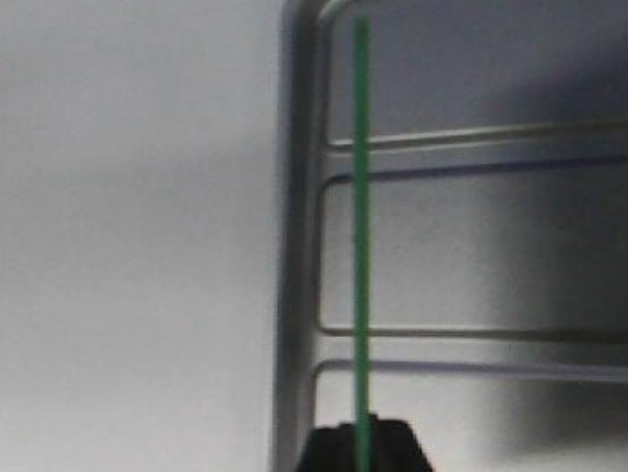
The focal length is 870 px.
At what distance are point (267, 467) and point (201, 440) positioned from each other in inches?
0.85

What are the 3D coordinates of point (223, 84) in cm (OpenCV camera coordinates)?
(-2.4, -4.1, 23.8)

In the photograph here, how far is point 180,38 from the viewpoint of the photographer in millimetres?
247

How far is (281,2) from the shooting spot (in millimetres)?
233

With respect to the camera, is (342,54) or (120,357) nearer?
(342,54)

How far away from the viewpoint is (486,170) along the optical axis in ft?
0.653

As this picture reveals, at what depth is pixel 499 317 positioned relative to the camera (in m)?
0.193

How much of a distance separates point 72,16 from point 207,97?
0.189 feet

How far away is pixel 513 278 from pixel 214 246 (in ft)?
0.269

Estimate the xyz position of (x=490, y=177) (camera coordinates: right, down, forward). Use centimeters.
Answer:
(4.0, -1.3, 19.8)

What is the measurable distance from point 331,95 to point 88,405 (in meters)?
0.109

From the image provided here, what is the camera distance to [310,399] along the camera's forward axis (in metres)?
0.212

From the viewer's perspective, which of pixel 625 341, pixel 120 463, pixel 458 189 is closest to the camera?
pixel 625 341

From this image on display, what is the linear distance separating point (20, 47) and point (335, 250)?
0.421 feet

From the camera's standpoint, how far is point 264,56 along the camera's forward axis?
23.4cm

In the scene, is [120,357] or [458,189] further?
[120,357]

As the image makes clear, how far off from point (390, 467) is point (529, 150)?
0.375 ft

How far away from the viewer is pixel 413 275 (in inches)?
8.04

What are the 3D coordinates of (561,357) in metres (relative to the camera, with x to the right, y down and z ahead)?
(0.053, 0.026, 0.186)

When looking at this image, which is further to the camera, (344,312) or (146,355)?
(146,355)

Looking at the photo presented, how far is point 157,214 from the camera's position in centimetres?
24.3

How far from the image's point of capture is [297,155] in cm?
21.8

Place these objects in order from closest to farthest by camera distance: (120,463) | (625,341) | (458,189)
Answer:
1. (625,341)
2. (458,189)
3. (120,463)
